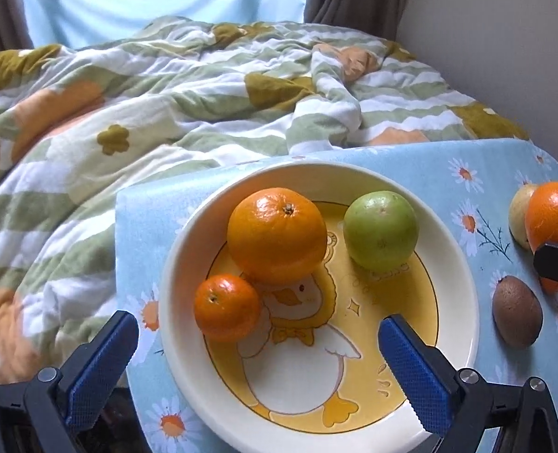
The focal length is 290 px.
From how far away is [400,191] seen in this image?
19.8cm

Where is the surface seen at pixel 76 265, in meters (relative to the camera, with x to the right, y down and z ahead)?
(-0.275, 0.053, 0.317)

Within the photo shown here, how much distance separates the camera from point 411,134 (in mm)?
550

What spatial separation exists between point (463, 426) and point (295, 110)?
53.9 centimetres

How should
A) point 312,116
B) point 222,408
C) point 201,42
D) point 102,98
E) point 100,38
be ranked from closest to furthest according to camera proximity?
1. point 222,408
2. point 312,116
3. point 102,98
4. point 201,42
5. point 100,38

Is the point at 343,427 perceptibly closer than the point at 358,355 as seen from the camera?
Yes

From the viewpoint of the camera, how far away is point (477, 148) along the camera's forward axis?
316mm

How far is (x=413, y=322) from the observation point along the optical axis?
171 mm

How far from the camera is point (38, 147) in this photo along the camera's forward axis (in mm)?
404

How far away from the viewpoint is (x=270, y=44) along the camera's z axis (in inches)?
30.91

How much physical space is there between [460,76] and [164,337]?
1.277 m

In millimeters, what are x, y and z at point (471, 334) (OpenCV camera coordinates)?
(123, 67, 142)

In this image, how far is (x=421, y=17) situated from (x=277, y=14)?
69.6cm

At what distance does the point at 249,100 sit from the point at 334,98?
0.178m

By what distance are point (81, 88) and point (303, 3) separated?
1.178 metres

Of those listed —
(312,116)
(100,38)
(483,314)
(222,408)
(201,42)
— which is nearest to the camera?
(222,408)

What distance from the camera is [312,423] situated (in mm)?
132

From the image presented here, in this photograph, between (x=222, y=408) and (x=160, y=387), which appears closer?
(x=222, y=408)

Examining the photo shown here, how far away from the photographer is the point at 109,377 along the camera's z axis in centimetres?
7.5

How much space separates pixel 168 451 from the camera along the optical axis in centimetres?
11.6

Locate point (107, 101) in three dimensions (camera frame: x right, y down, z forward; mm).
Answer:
(-402, -302, 543)

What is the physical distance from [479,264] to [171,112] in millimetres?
559

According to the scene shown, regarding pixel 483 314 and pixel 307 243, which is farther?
pixel 483 314
